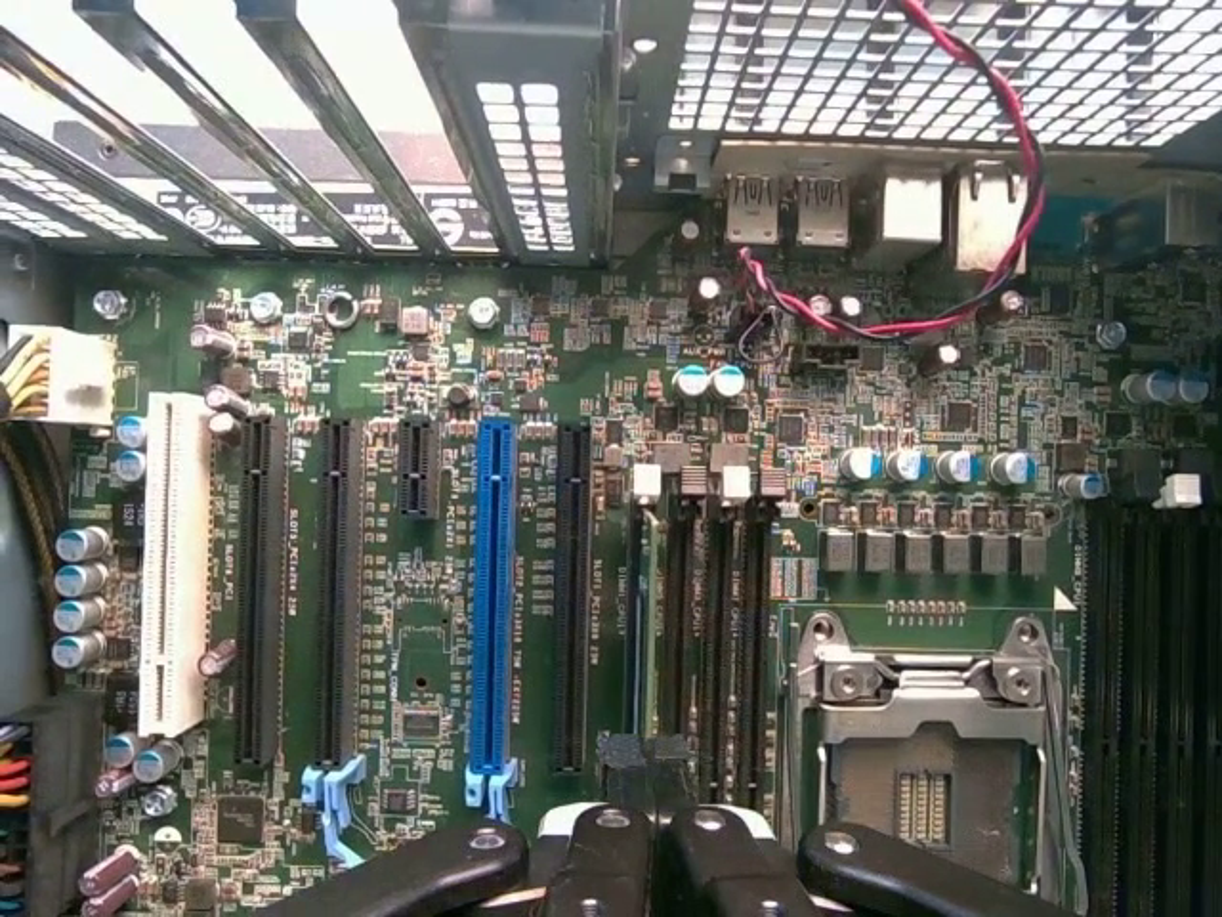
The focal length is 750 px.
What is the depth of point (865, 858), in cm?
8.4
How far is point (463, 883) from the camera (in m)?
0.08
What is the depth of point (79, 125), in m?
0.13
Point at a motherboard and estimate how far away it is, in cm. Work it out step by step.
Position in the image: (506, 533)
Edges: (105, 575), (1084, 568)
Apparent size = sqrt((1084 - 105)^2 + (575 - 568)^2) = 979 px
Actual size ≈ 26.7 cm
Distance from the camera = focal length * actual size / apparent size = 750 * 26.7 / 979 = 20.5 cm
